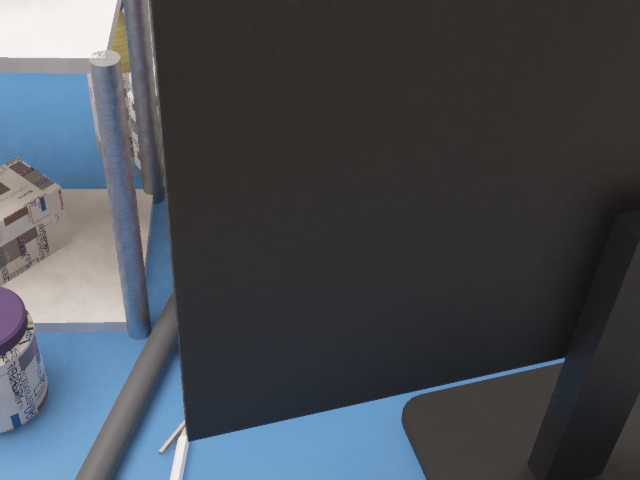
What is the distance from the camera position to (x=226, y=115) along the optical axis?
0.419 meters

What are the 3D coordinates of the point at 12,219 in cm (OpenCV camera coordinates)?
(-28.0, -1.9, 81.8)

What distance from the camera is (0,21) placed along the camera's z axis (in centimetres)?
66.7

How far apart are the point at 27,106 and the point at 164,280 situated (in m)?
0.350

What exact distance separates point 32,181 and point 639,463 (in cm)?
59.6

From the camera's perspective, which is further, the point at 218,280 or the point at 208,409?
the point at 208,409

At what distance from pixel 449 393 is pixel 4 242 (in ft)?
1.393

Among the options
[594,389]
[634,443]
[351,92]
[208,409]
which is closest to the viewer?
[351,92]

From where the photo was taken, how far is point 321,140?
1.462 feet

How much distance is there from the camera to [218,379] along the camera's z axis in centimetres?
54.5

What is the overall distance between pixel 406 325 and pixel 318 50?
217 mm

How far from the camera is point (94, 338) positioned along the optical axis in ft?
2.700

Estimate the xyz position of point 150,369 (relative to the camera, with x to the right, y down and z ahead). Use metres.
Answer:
(-0.145, 0.111, 0.769)

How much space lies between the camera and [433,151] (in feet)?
1.552

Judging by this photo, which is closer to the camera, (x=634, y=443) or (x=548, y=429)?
(x=548, y=429)

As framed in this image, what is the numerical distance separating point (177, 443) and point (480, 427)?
253 mm

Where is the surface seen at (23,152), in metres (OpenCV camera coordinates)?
(-0.336, -0.099, 1.020)

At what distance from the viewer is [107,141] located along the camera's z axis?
2.209ft

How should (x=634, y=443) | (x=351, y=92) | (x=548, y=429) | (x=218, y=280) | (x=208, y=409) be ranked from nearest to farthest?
(x=351, y=92) → (x=218, y=280) → (x=208, y=409) → (x=548, y=429) → (x=634, y=443)

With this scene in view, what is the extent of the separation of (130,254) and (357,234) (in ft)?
1.021

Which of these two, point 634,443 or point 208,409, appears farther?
point 634,443

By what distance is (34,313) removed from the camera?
825 millimetres

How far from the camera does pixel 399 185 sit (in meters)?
0.482
